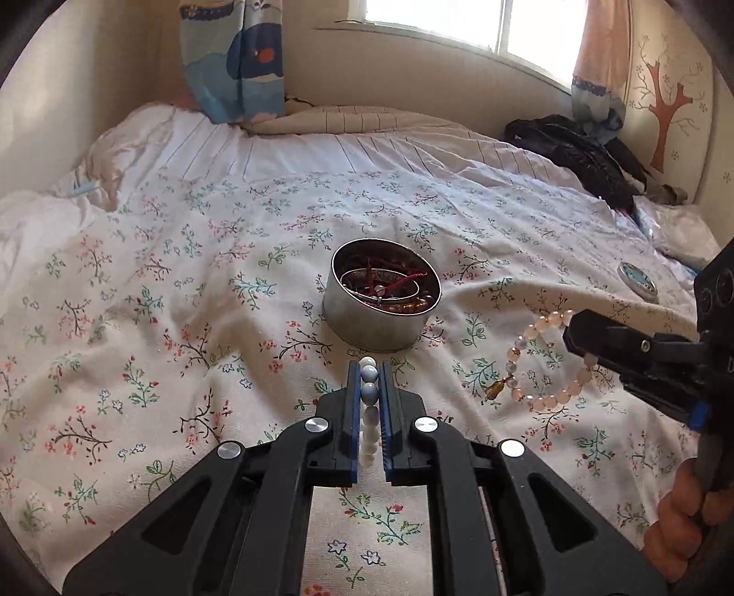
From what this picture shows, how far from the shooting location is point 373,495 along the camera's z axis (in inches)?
5.57

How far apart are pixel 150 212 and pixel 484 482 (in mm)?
547

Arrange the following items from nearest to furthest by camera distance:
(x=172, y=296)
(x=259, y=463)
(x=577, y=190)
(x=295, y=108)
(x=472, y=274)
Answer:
(x=259, y=463) → (x=172, y=296) → (x=472, y=274) → (x=577, y=190) → (x=295, y=108)

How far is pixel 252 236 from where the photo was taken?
314 millimetres

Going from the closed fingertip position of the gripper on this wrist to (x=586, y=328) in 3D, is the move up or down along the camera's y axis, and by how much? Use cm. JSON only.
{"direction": "up", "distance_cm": 2.1}

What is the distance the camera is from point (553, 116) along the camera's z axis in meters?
0.804

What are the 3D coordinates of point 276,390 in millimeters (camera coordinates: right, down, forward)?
(-61, 65, 184)

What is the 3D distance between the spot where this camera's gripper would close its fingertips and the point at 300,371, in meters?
0.077

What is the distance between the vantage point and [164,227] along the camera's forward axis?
1.162ft

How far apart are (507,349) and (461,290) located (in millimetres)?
78

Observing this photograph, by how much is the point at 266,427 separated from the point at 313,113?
35.75 inches

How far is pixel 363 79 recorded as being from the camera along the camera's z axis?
2.677 ft

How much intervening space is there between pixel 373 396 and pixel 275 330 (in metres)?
0.122

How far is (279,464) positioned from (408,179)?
0.543 m

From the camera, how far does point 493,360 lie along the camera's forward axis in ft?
0.749

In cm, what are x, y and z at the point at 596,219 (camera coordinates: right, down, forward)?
(59.7, -20.3, 52.5)

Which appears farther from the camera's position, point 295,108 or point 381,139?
point 295,108

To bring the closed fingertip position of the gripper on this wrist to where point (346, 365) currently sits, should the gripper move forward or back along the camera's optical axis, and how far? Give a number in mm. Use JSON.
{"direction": "forward", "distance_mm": 88}

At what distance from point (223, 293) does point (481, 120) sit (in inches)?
47.67

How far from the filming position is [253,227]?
33.9cm

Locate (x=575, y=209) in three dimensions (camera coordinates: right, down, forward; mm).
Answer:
(537, -227, 548)

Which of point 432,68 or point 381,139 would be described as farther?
point 432,68

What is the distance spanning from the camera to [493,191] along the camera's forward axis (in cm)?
55.5

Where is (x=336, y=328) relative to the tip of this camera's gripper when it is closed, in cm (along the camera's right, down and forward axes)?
(-2.3, -1.0, 10.5)

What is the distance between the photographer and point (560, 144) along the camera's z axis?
0.698m

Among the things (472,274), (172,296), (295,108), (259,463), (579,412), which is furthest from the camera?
(295,108)

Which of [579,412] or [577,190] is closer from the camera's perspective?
[579,412]
